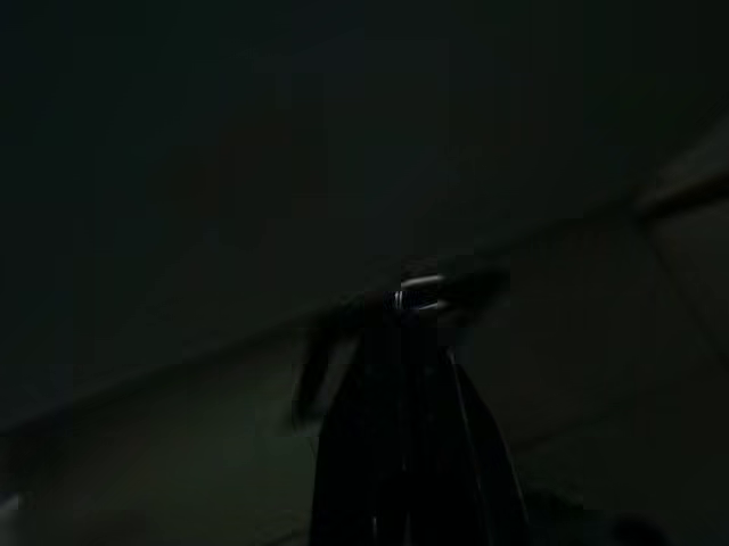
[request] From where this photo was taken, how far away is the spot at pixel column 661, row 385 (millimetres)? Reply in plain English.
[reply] The distance from the camera to the spot at pixel column 661, row 385 is 689 millimetres.
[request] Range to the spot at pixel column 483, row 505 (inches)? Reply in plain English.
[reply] The spot at pixel column 483, row 505 lies at roughly 2.5 inches from the camera.
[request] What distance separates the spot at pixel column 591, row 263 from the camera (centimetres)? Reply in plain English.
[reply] The estimated depth of the spot at pixel column 591, row 263 from the camera is 72.5 centimetres.
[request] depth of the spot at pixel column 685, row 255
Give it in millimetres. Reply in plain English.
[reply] The spot at pixel column 685, row 255 sits 723 millimetres from the camera.
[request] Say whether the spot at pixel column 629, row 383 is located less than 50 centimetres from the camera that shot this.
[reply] no
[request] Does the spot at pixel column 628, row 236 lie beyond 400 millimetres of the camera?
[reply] yes
